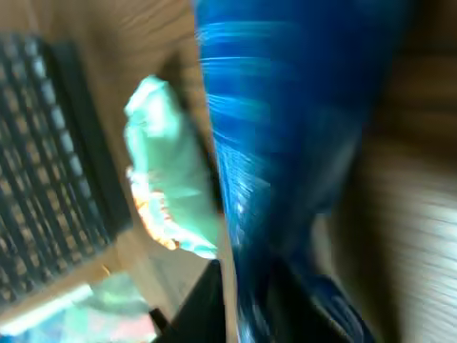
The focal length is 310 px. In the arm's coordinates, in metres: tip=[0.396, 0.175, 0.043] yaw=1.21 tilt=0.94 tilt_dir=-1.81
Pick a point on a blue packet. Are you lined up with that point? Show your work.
Blue packet: at (288, 143)
Spot straight below the gripper: (348, 217)
Gap right in the image: about -0.001 m
Gap up in the image: about 0.042 m
Image right, in the arm's axes = (cos(yaw), sin(yaw)) = (cos(1.21), sin(1.21)) = (0.353, 0.936)
Image up, in the arm's axes = (-sin(yaw), cos(yaw)) = (-0.936, 0.353)
Move = gap right * image right + gap up * image up = -0.001 * (0.353, 0.936) + 0.042 * (-0.936, 0.353) = (-0.040, 0.014) m
Goal = tip + move = (0.396, 0.175) + (-0.040, 0.014) = (0.356, 0.189) m
Distance to move = sqrt((-0.040)^2 + 0.014^2) = 0.042 m
Lined up (within 0.02 m)? 0.042 >= 0.02, so no
